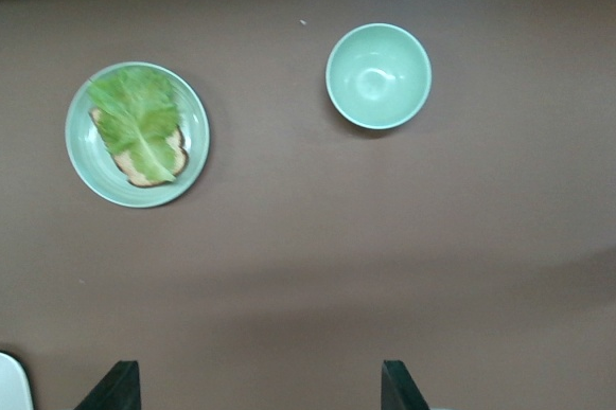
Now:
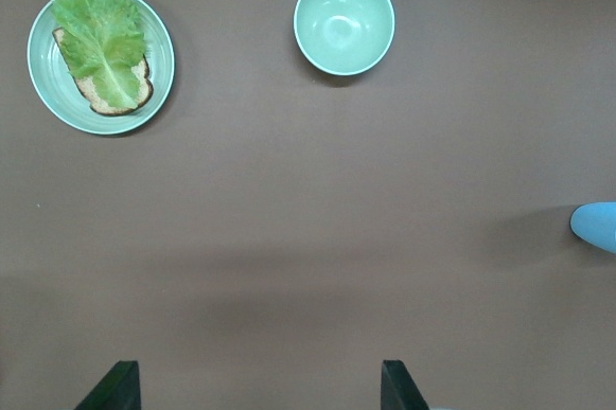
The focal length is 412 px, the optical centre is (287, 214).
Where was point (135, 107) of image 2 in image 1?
[172, 178]
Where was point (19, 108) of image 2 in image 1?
[60, 186]
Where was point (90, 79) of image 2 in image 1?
[127, 154]
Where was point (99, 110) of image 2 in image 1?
[137, 183]
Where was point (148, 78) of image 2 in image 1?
[183, 148]
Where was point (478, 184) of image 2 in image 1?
[534, 227]
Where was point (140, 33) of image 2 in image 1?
[173, 105]
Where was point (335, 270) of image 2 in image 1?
[387, 329]
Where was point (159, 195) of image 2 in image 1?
[200, 263]
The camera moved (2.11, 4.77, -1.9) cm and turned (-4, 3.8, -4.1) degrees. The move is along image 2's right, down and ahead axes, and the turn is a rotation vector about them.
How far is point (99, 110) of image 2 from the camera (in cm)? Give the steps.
Same point in image 1: (137, 183)
Lens distortion: small
Corrected for the turn = (137, 183) rotated by (4, -3.8, 4.1) degrees = (108, 141)
Disparity in y = 141 - 110 = 31 px
Pixels from centre = 141 - 214 = -73 px
Depth = (focal length × move down - pixels from centre × move ahead) / disparity = (412 × 4.77 - (-73) × (-1.9)) / 31 = (1965.24 - 138.7) / 31 = 1826.54 / 31 = 58.9 cm
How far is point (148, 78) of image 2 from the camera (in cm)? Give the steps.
Same point in image 1: (183, 148)
Lens distortion: small
Corrected for the turn = (183, 148) rotated by (4, -3.8, 4.1) degrees = (158, 108)
Disparity in y = 108 - 78 = 30 px
Pixels from centre = 108 - 214 = -106 px
Depth = (focal length × move down - pixels from centre × move ahead) / disparity = (412 × 4.77 - (-106) × (-1.9)) / 30 = (1965.24 - 201.4) / 30 = 1763.84 / 30 = 58.8 cm
